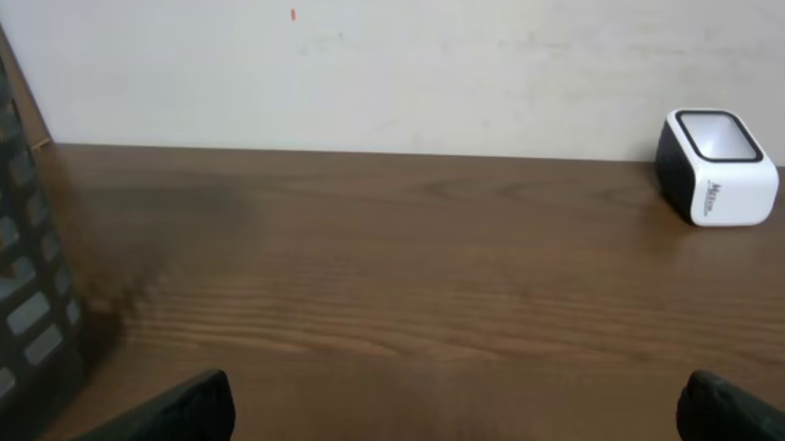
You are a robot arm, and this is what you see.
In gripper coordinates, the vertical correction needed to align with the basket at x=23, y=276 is 5.4 cm down.
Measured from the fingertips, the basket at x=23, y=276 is 26.6 cm away.
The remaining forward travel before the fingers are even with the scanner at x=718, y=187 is 34.6 cm.
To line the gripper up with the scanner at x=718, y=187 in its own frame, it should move 25.1 cm right and 8.4 cm down.
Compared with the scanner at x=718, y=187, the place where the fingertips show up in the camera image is lower.
